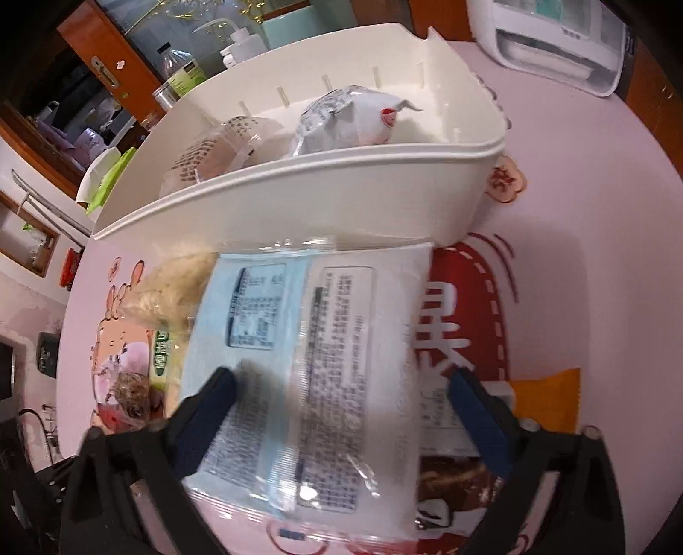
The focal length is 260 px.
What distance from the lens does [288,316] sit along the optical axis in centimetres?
11.6

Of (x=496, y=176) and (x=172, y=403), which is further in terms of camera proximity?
(x=496, y=176)

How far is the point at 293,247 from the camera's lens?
167mm

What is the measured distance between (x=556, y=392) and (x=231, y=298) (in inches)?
7.08

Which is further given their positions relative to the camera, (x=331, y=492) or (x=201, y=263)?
(x=201, y=263)

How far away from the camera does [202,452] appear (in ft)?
0.233

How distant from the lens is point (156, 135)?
0.679 feet

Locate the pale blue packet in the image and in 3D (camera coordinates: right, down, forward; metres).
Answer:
[307,341], at (-0.015, 0.020, 0.109)

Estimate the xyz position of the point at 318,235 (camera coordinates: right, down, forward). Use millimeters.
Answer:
(-14, -34, 148)

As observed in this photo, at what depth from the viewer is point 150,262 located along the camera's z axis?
0.241 m

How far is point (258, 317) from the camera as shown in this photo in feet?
0.393

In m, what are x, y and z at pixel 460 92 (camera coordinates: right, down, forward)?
(0.072, -0.122, 0.111)

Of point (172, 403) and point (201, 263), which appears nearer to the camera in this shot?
point (172, 403)

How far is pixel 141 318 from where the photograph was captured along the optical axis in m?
0.162

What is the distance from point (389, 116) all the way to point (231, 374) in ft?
0.525

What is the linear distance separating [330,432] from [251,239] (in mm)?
123

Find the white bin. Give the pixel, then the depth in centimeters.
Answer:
(298, 200), 11.5 centimeters

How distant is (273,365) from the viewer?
0.354 feet
